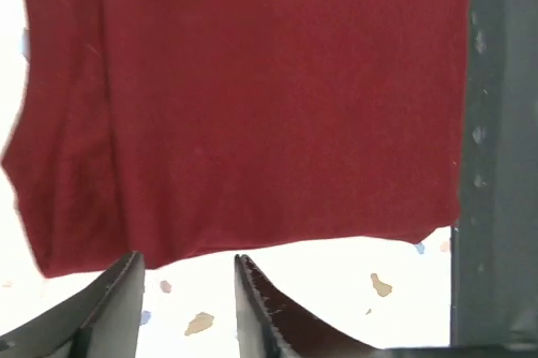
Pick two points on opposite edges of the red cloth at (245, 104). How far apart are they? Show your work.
Physical size ≈ 22.8 cm
Opposite edges: (25, 104), (463, 104)
Apparent size = 463 - 25 = 438 px
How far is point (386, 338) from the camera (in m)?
0.25
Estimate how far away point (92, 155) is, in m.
0.20
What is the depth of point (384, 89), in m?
0.21
